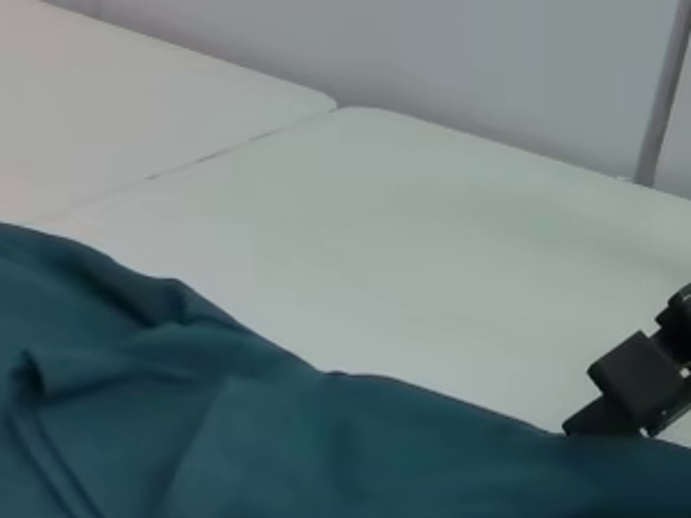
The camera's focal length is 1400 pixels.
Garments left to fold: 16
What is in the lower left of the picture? It is a piece of dark teal fabric with some folds in it.
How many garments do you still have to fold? There are 16 garments left to fold.
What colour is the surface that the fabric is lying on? White
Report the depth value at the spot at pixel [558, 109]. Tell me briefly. Around 81.1 centimetres.
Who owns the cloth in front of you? Can't tell from the photo
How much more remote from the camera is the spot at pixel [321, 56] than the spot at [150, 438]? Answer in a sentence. The spot at pixel [321, 56] is farther by 42.7 centimetres.
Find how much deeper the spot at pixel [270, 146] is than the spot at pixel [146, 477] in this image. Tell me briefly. Roughly 33.1 centimetres farther from the camera.
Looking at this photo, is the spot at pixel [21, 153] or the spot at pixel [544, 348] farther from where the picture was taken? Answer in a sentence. The spot at pixel [21, 153] is deeper.
